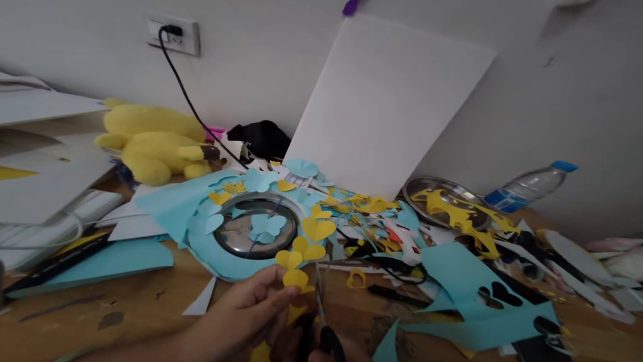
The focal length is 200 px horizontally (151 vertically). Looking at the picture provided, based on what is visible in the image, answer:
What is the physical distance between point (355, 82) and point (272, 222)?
35.6 cm

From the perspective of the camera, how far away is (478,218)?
450mm

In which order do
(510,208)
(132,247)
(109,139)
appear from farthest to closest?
1. (510,208)
2. (109,139)
3. (132,247)

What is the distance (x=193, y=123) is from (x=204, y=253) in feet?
1.230

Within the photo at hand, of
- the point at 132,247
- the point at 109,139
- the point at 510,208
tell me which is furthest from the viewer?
the point at 510,208

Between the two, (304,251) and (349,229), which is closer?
(304,251)

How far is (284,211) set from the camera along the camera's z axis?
1.177 ft

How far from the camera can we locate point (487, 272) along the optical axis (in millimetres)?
353

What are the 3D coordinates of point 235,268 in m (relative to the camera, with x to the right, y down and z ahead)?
(-0.105, 0.142, 0.244)

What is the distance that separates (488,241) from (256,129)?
54.5 centimetres

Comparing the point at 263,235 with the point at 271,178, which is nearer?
the point at 263,235

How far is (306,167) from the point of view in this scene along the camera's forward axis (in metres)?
0.448

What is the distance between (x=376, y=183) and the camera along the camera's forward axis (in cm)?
46.6

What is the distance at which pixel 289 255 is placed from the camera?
0.272m

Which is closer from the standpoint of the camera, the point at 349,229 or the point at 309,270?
the point at 309,270

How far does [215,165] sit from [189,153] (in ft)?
0.285

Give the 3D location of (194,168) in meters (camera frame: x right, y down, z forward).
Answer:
(-0.250, -0.033, 0.377)

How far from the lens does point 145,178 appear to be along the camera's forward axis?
12.14 inches

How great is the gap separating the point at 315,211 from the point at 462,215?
288mm

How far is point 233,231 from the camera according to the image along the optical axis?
0.299 metres

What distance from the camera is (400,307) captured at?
0.298 m

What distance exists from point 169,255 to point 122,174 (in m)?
0.229

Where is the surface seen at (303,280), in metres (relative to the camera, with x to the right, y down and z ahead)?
(-0.019, 0.131, 0.204)
